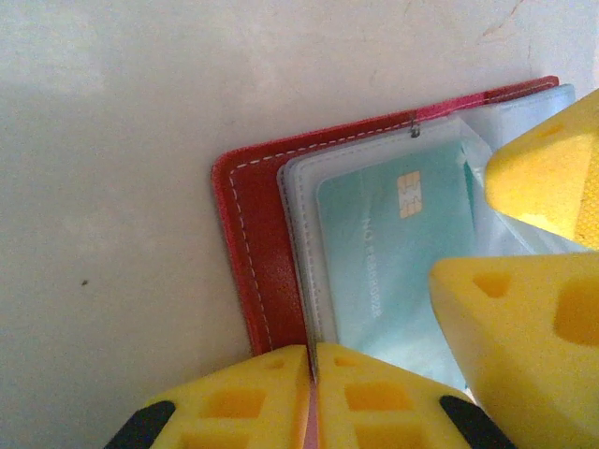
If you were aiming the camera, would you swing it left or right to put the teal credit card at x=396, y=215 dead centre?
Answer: right
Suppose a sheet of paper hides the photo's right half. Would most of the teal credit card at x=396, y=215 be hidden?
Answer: yes
